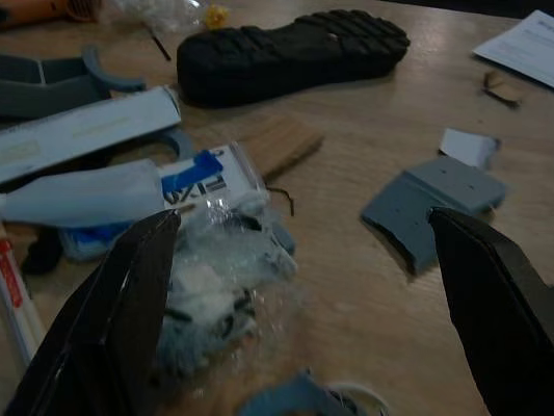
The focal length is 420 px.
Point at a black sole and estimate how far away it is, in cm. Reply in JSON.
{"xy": [289, 47], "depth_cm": 31.7}
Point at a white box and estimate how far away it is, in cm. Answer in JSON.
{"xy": [63, 136], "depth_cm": 25.5}
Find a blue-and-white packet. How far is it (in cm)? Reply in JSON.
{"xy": [185, 189], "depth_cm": 22.7}
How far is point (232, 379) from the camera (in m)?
0.17
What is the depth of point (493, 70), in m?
0.34
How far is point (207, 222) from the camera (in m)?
0.19
